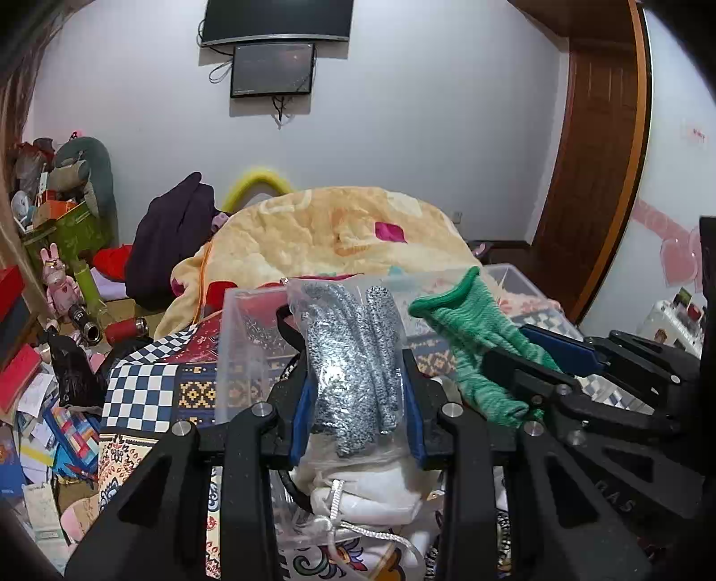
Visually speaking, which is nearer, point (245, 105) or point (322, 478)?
point (322, 478)

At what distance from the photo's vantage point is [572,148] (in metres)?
1.426

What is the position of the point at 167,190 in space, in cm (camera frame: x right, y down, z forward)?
(-104.0, -53.5, 116.1)

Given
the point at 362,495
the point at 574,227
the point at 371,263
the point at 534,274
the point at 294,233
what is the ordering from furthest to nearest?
1. the point at 534,274
2. the point at 574,227
3. the point at 294,233
4. the point at 371,263
5. the point at 362,495

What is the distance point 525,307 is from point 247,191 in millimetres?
1420

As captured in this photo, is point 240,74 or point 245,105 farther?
point 245,105

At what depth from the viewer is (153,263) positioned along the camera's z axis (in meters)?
0.558

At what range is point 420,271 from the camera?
22.74 inches

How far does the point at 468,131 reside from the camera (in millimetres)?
1438

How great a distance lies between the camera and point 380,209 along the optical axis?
746 millimetres

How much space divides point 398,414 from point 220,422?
3.12 inches

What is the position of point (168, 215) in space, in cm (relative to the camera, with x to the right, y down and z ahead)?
(-53.7, -20.7, 62.1)

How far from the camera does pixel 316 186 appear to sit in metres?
1.432

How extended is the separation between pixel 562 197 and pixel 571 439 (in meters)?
2.350

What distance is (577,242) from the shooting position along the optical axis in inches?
61.37

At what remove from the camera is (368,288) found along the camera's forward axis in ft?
0.424

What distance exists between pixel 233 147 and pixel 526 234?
2357 millimetres
